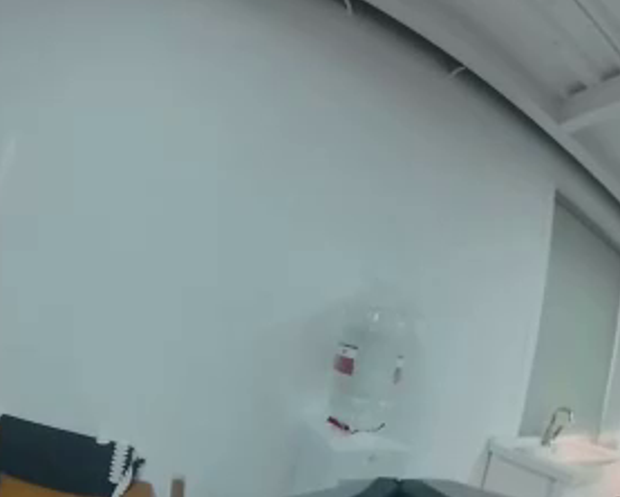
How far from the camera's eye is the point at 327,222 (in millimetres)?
1384

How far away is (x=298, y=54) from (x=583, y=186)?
2192 mm

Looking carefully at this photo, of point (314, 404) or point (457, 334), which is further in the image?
point (457, 334)

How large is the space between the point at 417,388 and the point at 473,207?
97.7 centimetres

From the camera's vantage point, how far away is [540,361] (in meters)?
1.802

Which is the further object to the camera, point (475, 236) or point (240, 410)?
point (475, 236)

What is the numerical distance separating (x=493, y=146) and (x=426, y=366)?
1.320 metres

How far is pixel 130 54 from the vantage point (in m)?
1.291

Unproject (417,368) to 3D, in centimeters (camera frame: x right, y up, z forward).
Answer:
(46.5, -52.8, 137.2)

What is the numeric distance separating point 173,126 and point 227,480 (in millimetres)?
1322

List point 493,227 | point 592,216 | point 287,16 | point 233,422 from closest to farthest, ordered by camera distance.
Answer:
point 233,422
point 287,16
point 493,227
point 592,216

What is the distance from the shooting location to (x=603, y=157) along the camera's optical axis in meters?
1.910

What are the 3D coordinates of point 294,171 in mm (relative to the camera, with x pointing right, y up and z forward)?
(-66, 308, 1387)

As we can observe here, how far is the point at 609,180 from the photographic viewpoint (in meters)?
1.930

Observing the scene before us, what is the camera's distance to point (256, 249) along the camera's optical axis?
4.235 ft

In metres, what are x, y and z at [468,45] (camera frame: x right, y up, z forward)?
(0.780, 1.129, 1.602)

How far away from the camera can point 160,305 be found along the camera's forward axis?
45.87 inches

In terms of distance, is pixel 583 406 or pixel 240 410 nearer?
pixel 240 410

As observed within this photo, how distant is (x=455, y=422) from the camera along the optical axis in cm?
137.7

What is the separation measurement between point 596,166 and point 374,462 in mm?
2451

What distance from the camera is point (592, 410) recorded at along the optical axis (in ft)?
6.395

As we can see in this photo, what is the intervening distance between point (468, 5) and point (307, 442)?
7.386 ft

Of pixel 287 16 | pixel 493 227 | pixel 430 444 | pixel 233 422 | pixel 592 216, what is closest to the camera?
pixel 233 422
